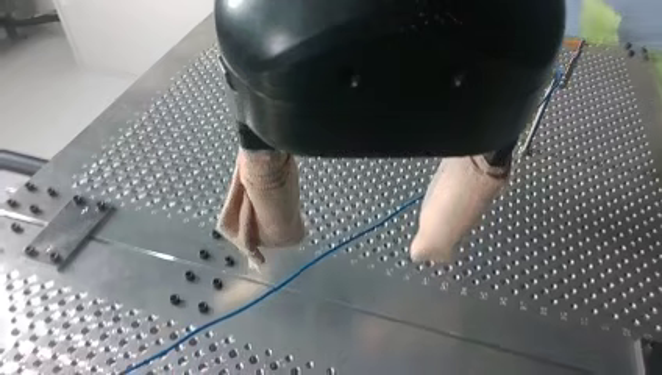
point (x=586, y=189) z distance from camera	61.2 cm
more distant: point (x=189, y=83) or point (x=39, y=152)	point (x=39, y=152)
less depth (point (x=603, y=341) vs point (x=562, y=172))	point (x=603, y=341)
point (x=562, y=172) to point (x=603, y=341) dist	24.8 cm
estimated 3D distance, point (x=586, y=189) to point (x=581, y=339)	22.8 cm
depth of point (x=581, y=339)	46.1 cm
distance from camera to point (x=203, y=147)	63.9 cm
